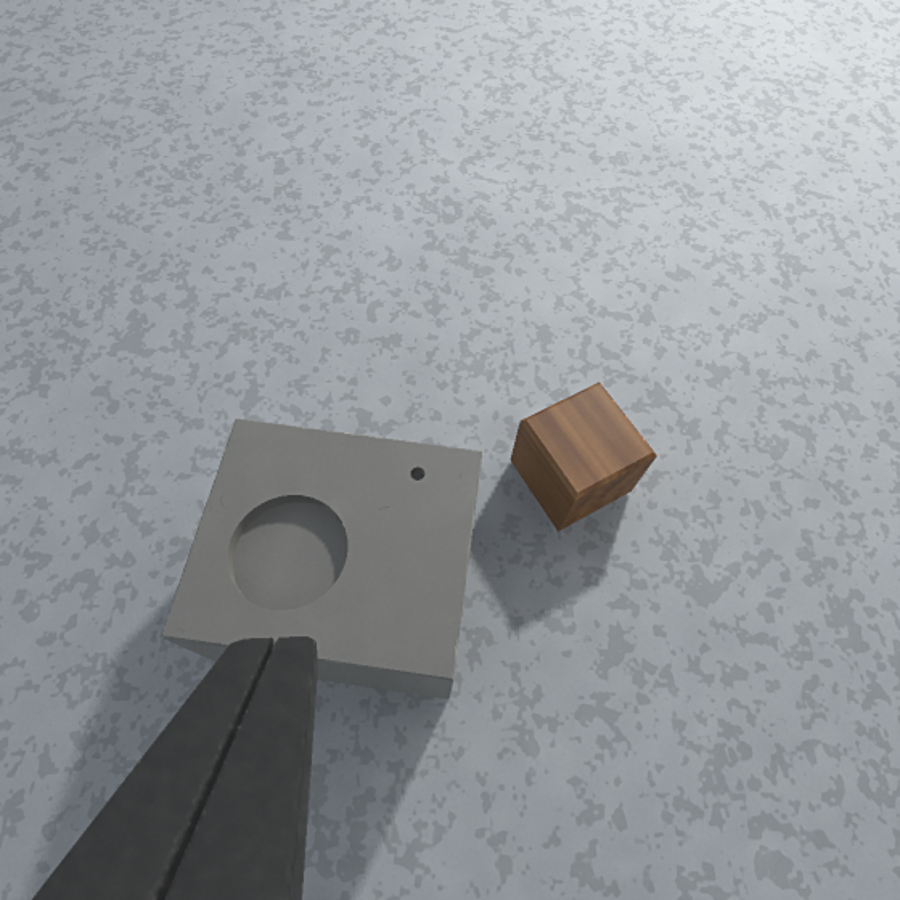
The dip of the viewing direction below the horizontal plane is 63 degrees.
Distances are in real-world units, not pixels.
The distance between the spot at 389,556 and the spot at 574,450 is 0.07 meters.
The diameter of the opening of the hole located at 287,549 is 0.03 meters.
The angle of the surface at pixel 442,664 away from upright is 90 degrees.
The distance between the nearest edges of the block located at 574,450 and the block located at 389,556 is 0.02 meters.
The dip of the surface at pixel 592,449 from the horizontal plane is 0 degrees.
